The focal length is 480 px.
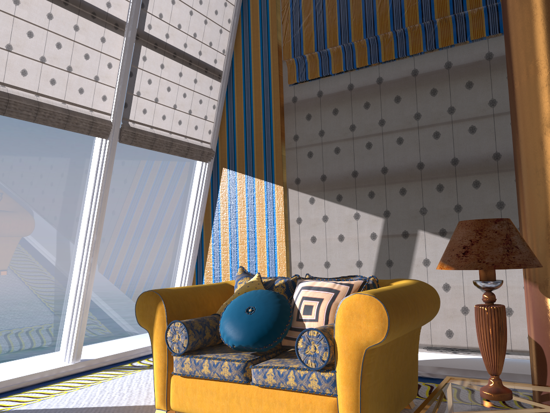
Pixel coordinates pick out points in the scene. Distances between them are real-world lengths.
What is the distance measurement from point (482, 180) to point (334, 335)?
2.43 m

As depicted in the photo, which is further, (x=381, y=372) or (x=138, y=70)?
(x=138, y=70)

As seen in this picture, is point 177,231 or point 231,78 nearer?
point 231,78

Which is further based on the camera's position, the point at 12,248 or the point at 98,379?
the point at 12,248

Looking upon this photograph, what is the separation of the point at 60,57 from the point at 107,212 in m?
25.2

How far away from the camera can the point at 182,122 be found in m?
5.19

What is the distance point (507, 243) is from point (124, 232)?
92.6ft

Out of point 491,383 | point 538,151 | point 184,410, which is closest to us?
point 491,383

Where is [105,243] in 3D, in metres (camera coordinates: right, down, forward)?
(-10.37, 1.86, 27.42)

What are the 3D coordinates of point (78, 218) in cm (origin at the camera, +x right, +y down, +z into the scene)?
(-1154, 39, 2654)

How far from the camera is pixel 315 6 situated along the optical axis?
499cm

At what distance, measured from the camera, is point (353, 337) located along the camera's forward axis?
2.41 metres

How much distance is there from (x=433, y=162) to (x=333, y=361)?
2.51m

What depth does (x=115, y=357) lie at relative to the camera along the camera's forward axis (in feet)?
16.0

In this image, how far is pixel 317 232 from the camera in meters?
4.98

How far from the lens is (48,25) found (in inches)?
148

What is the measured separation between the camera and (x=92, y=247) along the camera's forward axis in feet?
14.6

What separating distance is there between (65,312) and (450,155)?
2616 centimetres

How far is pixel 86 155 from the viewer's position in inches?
1069

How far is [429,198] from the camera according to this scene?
14.5 feet

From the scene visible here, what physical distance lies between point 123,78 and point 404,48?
8.73 ft

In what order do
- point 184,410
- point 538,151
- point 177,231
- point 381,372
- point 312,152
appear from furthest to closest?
point 177,231
point 312,152
point 184,410
point 381,372
point 538,151

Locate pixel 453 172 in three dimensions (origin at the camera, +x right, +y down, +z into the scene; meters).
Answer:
(1.53, -0.35, 4.32)
